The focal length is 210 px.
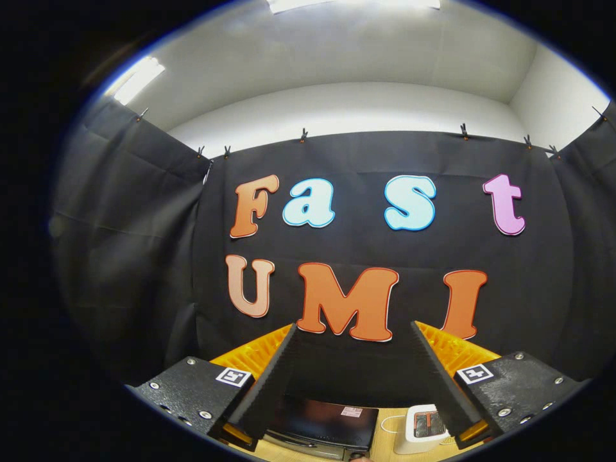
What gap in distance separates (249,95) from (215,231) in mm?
2230

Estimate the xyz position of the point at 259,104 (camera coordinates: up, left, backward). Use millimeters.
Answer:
(1709, 677, -2030)

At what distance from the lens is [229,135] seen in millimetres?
1989

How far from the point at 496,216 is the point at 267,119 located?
216.9cm

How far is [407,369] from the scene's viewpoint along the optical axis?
19.80 inches

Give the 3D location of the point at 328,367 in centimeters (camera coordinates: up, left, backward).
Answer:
(-57.4, -4.5, -61.6)

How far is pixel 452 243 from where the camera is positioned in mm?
561

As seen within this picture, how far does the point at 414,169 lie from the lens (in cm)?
67.7

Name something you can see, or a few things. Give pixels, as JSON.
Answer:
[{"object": "tabletop", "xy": [390, 449]}, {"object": "dark toaster oven", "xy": [324, 427]}, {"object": "white box", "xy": [425, 428]}]

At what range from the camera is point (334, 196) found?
2.526 ft

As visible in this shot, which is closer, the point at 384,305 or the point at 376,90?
the point at 384,305

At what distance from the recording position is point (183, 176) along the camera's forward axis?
1.012 m

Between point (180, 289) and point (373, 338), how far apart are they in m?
0.992

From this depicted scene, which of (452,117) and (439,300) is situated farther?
(452,117)

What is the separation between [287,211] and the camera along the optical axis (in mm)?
835

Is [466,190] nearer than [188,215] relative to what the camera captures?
Yes

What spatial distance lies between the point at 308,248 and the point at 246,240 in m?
0.311

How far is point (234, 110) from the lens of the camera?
2.143 m
